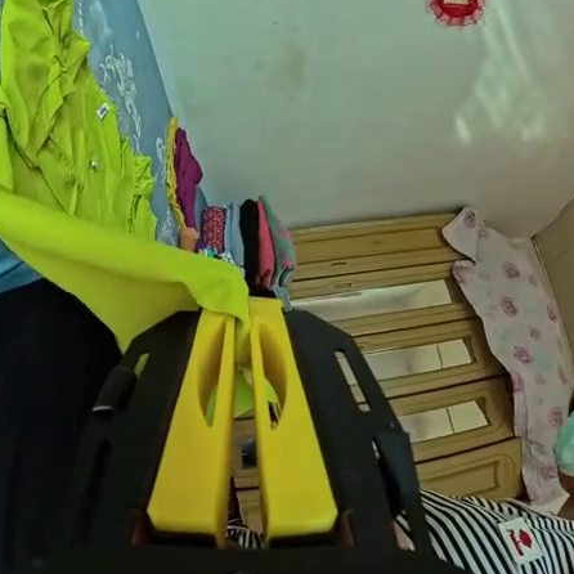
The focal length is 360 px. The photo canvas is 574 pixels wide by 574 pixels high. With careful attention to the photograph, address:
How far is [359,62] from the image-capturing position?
207.6cm

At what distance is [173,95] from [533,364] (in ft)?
12.33

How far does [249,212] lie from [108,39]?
1.91 m

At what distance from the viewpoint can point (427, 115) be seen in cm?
255.1

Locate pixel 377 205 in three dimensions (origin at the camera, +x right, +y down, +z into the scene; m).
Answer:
(0.945, -0.843, 3.646)

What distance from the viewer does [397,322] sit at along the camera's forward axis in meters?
3.43

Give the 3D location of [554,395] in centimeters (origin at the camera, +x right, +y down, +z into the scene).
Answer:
(261.5, 98.3, 288.1)

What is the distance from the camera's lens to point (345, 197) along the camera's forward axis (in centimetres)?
344.6

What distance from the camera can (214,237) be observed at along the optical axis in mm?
2675

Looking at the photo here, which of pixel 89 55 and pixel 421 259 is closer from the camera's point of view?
pixel 89 55

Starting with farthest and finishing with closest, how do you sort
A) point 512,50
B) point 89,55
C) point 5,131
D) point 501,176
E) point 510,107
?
point 501,176 → point 510,107 → point 512,50 → point 89,55 → point 5,131

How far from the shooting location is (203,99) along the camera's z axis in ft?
7.07

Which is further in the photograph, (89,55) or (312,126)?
(312,126)

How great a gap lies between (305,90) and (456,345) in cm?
265.5

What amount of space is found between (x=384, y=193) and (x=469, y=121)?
1.10m

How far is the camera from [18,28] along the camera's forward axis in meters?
0.47

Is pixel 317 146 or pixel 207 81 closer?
pixel 207 81

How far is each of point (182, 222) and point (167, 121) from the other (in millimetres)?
635

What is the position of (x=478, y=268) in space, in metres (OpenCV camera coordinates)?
(1.984, -0.211, 3.489)

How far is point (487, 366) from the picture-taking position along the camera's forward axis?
10.613 ft

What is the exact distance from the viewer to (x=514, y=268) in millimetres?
3521

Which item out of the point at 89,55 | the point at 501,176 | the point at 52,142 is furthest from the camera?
the point at 501,176

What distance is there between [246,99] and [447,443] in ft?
10.68
